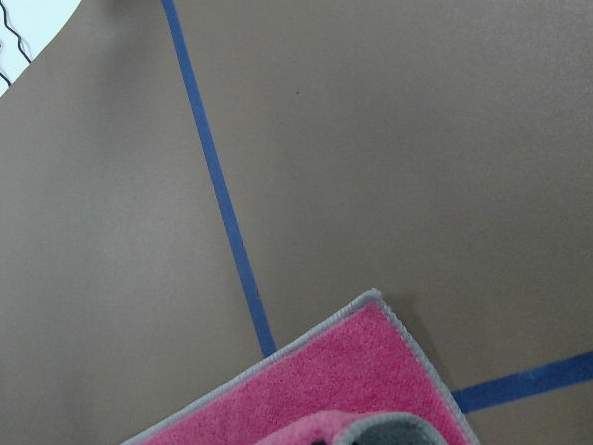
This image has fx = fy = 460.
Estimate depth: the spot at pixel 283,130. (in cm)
about 28.3 cm
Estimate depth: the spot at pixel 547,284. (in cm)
about 19.7 cm
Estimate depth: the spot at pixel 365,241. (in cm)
about 24.4 cm
